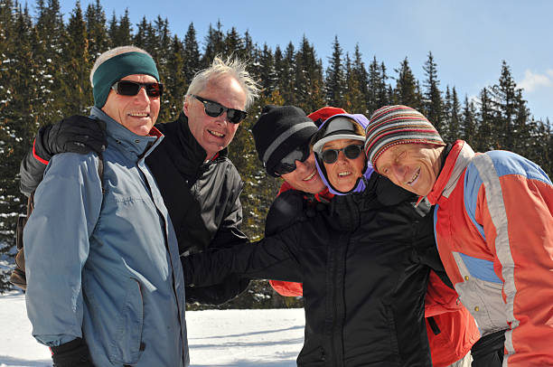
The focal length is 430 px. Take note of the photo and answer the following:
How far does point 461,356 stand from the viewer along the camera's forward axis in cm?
269

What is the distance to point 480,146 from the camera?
3919 cm

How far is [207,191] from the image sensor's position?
355cm

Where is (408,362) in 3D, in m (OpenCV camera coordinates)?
(0.75, 1.01, 2.43)

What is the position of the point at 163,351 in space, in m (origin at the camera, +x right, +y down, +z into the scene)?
(-0.59, 0.88, 2.24)

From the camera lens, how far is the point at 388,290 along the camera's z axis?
8.25ft

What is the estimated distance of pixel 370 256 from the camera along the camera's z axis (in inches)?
101

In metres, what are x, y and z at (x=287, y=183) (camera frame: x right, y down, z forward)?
(0.09, 0.00, 3.42)

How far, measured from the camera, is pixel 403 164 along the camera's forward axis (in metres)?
2.37

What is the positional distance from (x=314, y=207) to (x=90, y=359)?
1710mm

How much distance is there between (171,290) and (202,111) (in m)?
1.75

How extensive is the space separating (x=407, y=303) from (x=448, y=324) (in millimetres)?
411

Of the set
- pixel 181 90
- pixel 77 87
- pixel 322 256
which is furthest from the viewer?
pixel 181 90

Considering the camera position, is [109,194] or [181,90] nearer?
[109,194]

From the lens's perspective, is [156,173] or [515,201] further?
[156,173]

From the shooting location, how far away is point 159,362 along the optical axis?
222cm

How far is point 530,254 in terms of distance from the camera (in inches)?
68.3

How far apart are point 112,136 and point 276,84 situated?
55.8 m

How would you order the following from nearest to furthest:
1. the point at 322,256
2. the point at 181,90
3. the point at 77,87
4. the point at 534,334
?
the point at 534,334
the point at 322,256
the point at 77,87
the point at 181,90

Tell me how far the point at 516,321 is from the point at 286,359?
613 cm

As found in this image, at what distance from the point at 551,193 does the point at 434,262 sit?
2.54 ft

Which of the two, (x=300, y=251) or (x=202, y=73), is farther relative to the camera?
(x=202, y=73)

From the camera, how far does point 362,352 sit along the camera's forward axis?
8.12 ft
